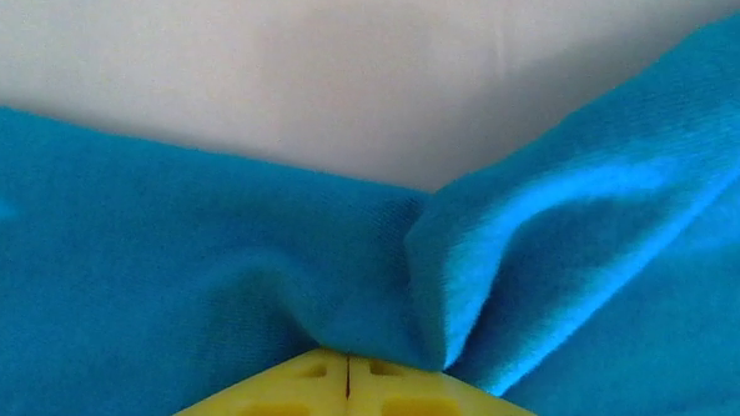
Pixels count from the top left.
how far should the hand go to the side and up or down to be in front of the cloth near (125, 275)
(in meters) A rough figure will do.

Left by 0.04 m and up by 0.02 m

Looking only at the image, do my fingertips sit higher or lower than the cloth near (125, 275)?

Lower

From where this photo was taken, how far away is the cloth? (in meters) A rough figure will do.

0.09 m

